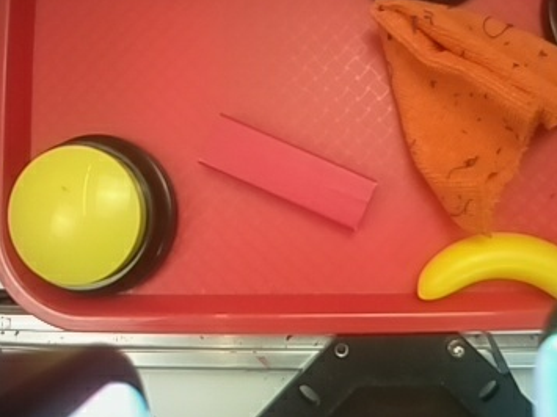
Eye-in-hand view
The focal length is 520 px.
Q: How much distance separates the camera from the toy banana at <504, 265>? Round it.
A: 26 cm
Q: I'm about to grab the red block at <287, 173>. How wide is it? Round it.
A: 3 cm
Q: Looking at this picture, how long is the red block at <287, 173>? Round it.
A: 9 cm
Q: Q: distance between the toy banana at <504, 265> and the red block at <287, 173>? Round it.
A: 12 cm
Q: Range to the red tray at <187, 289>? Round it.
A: 28 cm
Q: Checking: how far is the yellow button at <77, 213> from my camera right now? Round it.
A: 25 cm
